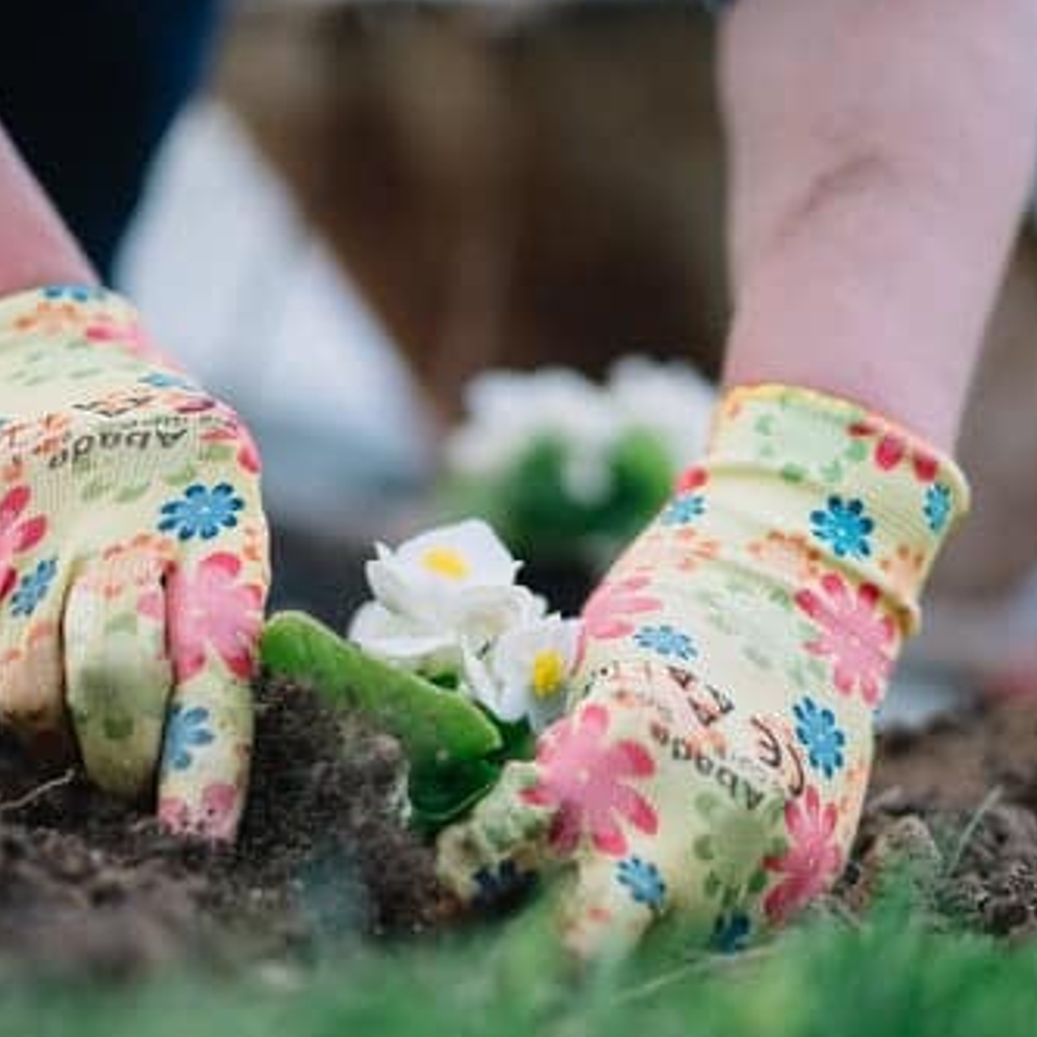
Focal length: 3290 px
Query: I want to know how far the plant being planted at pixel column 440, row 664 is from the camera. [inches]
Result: Depth: 38.5 inches.
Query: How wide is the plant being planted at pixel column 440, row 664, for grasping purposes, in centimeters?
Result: Approximately 8.3 centimeters.
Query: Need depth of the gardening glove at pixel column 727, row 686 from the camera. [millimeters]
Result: It's 964 millimeters away.
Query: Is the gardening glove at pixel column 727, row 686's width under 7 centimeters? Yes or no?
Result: No
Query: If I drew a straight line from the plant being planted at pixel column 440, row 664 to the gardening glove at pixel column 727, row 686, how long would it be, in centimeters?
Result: They're about 8.6 centimeters apart.
